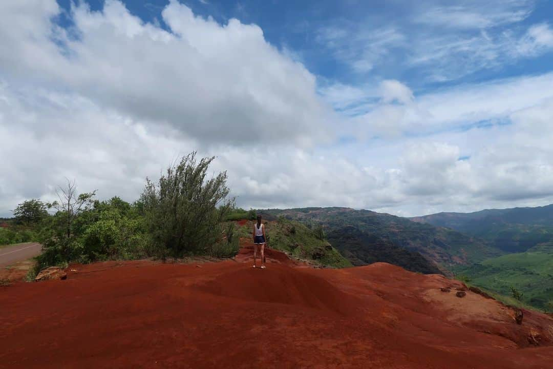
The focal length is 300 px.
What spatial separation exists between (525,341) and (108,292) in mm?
12620

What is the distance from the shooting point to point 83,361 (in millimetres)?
4105

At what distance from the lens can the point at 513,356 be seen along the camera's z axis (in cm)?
580

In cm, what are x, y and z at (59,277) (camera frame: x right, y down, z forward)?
(-737, 313, 1031)

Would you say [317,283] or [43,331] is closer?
[43,331]

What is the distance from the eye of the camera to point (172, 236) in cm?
1583

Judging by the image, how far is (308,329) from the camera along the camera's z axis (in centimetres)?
516

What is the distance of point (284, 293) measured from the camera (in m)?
8.43

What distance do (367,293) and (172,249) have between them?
9.85m

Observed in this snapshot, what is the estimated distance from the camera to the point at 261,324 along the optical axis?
17.7ft

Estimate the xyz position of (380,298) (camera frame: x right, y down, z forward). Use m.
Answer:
(4.26, 4.64, 12.43)

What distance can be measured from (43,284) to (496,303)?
16551 millimetres

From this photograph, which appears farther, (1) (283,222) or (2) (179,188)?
(1) (283,222)

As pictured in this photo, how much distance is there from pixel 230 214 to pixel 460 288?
1328 centimetres

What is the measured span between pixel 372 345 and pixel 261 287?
415 centimetres

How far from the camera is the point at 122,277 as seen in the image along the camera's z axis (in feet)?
31.7

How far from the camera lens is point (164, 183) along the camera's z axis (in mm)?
16578

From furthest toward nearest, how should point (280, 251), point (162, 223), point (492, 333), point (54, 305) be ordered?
point (280, 251) > point (162, 223) > point (492, 333) > point (54, 305)

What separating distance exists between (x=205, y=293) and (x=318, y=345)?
3.82 metres

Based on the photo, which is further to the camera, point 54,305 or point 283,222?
point 283,222

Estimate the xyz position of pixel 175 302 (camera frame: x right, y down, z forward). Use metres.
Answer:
(-2.24, 2.62, 6.74)

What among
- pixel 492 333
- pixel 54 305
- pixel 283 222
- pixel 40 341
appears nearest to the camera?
pixel 40 341

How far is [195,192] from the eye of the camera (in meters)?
16.6
